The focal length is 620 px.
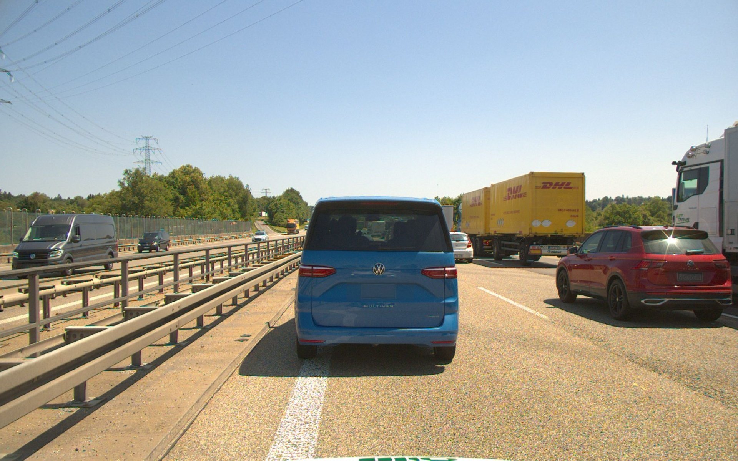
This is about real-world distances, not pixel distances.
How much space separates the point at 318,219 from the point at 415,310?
1.41 metres

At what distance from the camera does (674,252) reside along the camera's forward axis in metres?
10.3

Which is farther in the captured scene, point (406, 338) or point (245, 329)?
point (245, 329)

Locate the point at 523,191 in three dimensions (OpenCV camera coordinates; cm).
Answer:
(683, -154, 2859)

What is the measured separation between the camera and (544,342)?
28.1 ft

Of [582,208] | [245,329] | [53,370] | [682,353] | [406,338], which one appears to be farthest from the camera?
[582,208]

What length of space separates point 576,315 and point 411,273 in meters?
5.93

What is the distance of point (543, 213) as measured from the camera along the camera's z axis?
27.7 meters

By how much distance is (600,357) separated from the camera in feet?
25.2

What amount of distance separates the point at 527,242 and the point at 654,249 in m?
18.0

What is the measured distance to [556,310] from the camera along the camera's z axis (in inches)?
475

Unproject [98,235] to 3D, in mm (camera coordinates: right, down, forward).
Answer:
(-12751, 380, 28644)

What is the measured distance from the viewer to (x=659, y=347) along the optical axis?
8361 millimetres

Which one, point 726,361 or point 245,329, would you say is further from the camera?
point 245,329

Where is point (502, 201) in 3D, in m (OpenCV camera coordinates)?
(6.63, -1.28, 32.32)

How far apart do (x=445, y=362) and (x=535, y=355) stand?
1.41 metres

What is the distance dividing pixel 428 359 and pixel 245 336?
105 inches

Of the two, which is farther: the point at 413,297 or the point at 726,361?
the point at 726,361

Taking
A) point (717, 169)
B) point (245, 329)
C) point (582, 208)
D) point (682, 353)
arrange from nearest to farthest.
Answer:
point (682, 353), point (245, 329), point (717, 169), point (582, 208)

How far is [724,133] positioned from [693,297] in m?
4.75

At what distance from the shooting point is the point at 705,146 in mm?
14171

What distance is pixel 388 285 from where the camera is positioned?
680 centimetres

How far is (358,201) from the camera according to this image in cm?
668
